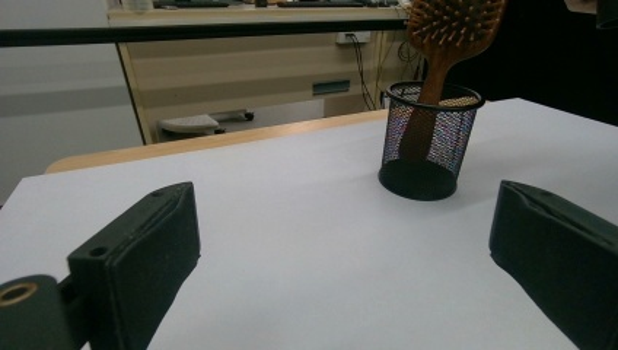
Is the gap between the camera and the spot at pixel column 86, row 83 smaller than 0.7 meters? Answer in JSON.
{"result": false}
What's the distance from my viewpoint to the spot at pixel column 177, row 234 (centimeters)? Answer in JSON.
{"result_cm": 7.9}
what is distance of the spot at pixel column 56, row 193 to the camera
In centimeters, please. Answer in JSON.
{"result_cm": 32.5}
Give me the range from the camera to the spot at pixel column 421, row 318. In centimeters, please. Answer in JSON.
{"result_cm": 20.1}
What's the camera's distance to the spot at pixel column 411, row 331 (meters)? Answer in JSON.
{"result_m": 0.193}
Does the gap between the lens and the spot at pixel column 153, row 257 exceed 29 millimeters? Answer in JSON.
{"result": true}
